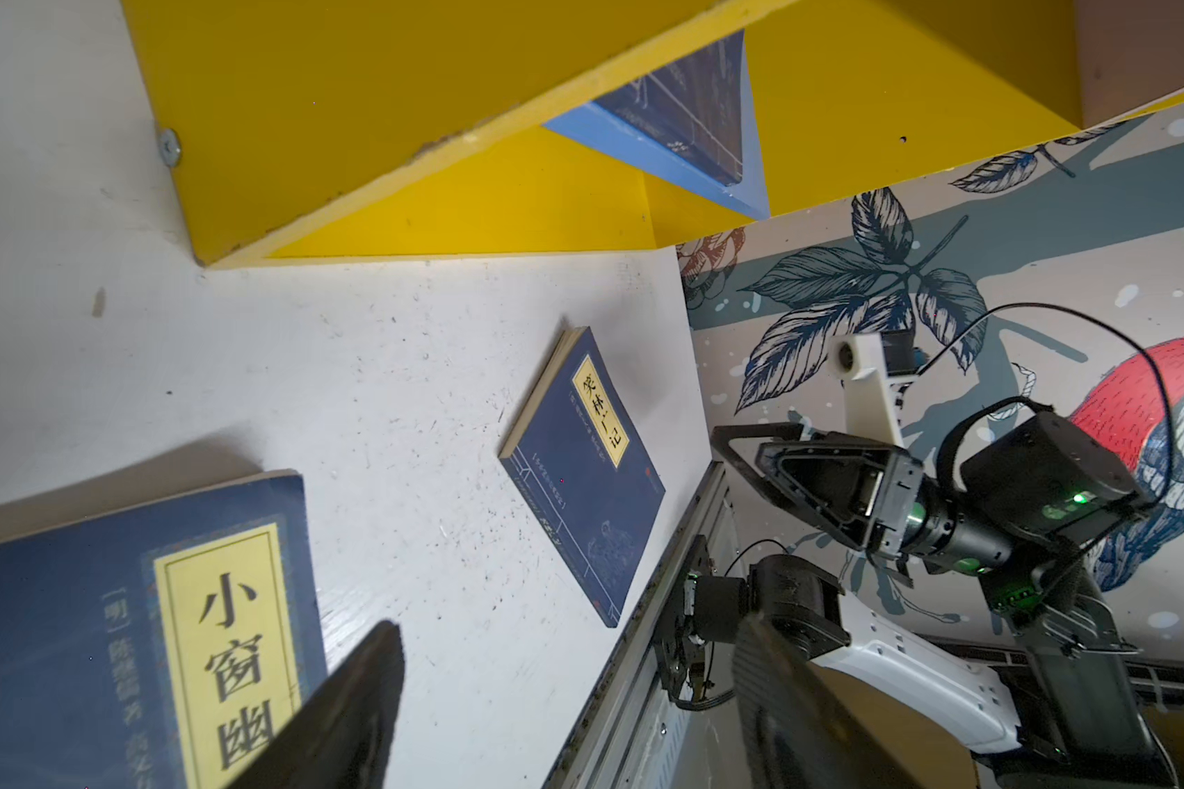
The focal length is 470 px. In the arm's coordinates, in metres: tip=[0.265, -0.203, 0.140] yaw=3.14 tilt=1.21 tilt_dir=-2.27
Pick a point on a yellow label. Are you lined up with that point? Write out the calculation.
Yellow label: pixel (219, 581)
Spot straight below the gripper: (257, 610)
Gap right in the image ≈ -0.012 m
Gap up in the image ≈ 0.009 m
Image right, in the arm's axes = (cos(yaw), sin(yaw)) = (cos(3.14), sin(3.14)) = (-1.000, 0.002)
Image up, in the arm's axes = (-sin(yaw), cos(yaw)) = (-0.002, -1.000)
Move = gap right × image right + gap up × image up = -0.012 × (-1.000, 0.002) + 0.009 × (-0.002, -1.000) = (0.012, -0.009) m
Goal = tip + move = (0.265, -0.203) + (0.012, -0.009) = (0.277, -0.212) m
Distance to move = √(0.012² + (-0.009)²) = 0.015 m
Lined up (within 0.02 m)? 0.015 < 0.02, so yes
